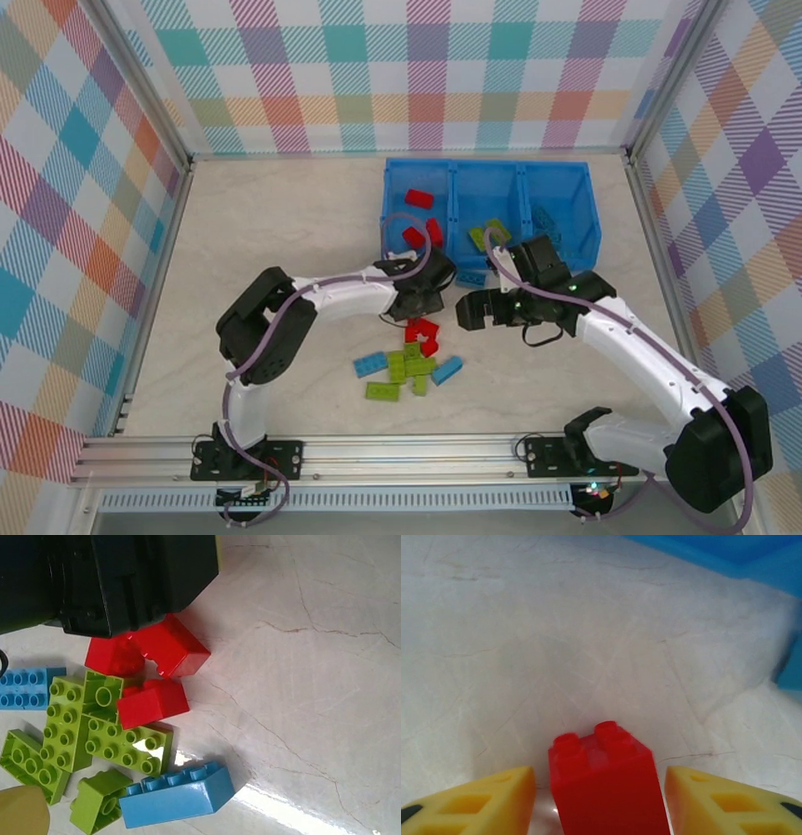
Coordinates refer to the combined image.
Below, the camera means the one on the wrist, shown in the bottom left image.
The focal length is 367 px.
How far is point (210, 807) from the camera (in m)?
0.201
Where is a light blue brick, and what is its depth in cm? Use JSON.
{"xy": [179, 793], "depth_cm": 20.9}
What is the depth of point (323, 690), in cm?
20.8
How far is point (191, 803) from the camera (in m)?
0.206
